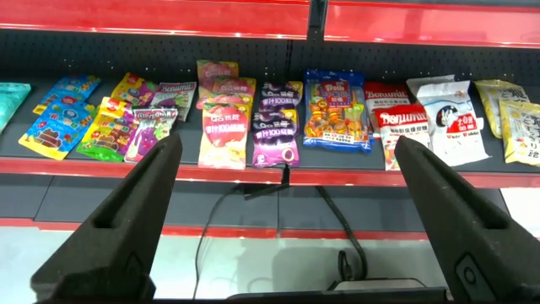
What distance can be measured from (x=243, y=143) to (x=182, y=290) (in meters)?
0.65

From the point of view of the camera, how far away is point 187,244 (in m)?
1.03

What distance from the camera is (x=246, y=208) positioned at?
100.1cm

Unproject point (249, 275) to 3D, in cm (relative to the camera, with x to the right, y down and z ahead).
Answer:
(-7.8, 43.2, 100.3)

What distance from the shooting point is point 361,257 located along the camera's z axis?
3.319ft

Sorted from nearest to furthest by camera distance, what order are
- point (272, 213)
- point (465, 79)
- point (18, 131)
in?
point (18, 131)
point (465, 79)
point (272, 213)

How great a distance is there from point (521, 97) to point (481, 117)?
135mm

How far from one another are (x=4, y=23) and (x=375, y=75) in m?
0.75

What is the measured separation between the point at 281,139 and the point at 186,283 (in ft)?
2.22

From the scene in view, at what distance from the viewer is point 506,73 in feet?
2.50

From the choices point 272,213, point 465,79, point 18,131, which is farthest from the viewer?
point 272,213

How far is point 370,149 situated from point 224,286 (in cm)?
71.3

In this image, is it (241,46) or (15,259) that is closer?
(241,46)

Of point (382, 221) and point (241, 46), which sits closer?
point (241, 46)

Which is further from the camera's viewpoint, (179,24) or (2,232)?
(2,232)

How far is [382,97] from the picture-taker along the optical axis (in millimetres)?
726

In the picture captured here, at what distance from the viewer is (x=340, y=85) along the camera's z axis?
71.7 cm

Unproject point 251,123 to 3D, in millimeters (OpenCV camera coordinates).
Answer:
(-47, -84, 689)

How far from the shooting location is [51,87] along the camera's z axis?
0.74 meters

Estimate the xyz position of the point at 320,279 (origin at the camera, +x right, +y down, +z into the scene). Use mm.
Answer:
(181, 449, 1006)

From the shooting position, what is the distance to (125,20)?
30.5cm

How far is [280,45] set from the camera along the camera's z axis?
0.70m

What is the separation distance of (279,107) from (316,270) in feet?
2.12
